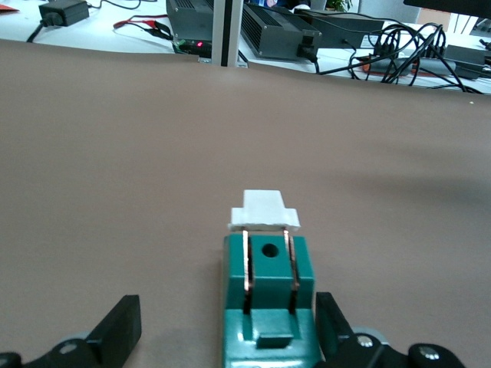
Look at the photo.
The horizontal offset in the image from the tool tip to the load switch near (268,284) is 0.020 m right.
